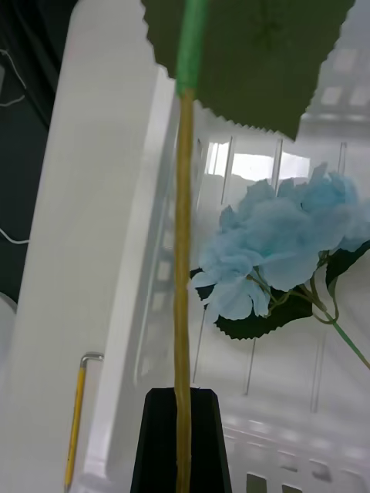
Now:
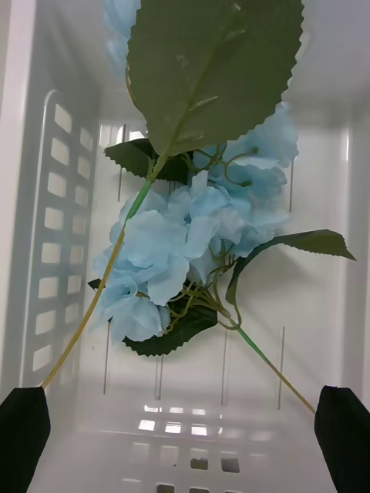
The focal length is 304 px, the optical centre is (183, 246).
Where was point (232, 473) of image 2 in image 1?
[324, 481]
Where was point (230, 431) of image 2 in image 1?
[320, 442]
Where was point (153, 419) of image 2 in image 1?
[239, 415]
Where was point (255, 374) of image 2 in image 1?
[350, 384]
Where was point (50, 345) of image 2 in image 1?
[158, 323]
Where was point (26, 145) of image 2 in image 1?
[165, 144]
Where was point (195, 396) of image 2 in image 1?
[284, 398]
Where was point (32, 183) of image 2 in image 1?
[165, 177]
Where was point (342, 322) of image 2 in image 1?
out of view
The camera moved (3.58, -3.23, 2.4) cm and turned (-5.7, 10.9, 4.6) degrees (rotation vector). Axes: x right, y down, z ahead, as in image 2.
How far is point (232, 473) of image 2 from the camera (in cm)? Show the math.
In image 1: (324, 481)
Lens distortion: too large to triangulate
Estimated depth ≈ 23.5 cm
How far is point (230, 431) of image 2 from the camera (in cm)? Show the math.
In image 1: (320, 442)
Lens distortion: small
Without the rotation = (320, 442) rotated by (5.7, -10.9, -4.6) degrees = (262, 383)
Shift in y = 383 - 431 = -48 px
Pixels from centre = 383 - 246 = 137 px
Depth = (focal length · move down - pixels from centre · move ahead) / shift = (304 · (-3.23) - 137 · 2.4) / (-48) = (-981.92 - 328.8) / (-48) = -1310.72 / (-48) = 27.3 cm
